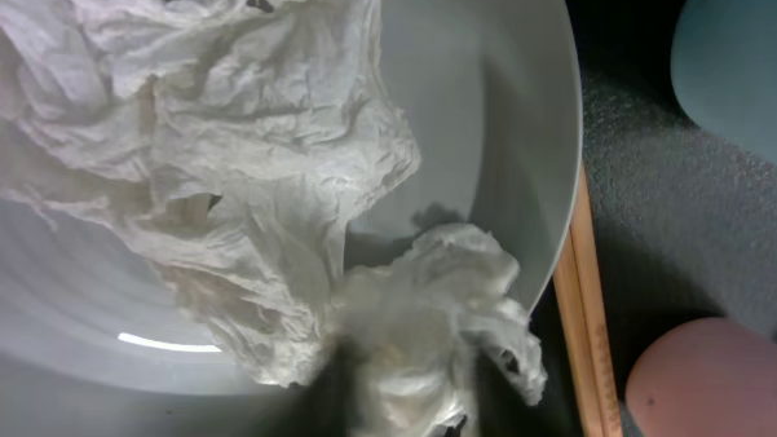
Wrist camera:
Which side would I find the crumpled white tissue near [259, 140] on relative to my fingers, left or right? Answer: left
Say whether the grey-green plate near [491, 114] is less than 0.03 m from the pincer tips. Yes or no? Answer: no
Teleop check: in the wrist view, should I jog up or down to line up with the crumpled white tissue near [259, 140], and how far? [metres] Roughly is fine. Answer: up by 0.04 m
